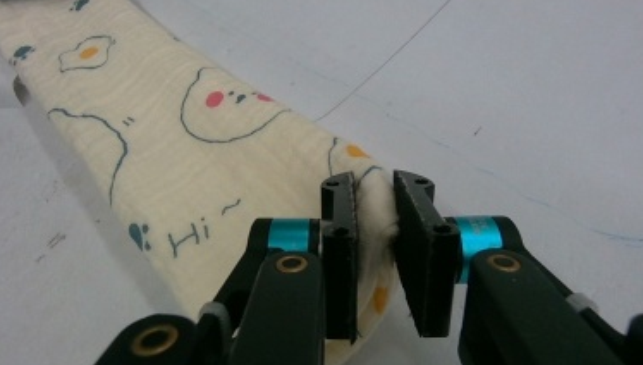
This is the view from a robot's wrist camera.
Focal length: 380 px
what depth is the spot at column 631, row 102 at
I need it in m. Somewhere near 0.127 m.
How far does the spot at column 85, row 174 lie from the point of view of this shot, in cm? Its depth is about 18.5 cm.
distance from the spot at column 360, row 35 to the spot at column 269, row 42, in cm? Looks like 4.9 cm.
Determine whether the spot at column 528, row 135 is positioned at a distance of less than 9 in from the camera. Yes.
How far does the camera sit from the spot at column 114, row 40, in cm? About 19.7 cm.
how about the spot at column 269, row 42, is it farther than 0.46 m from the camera No.
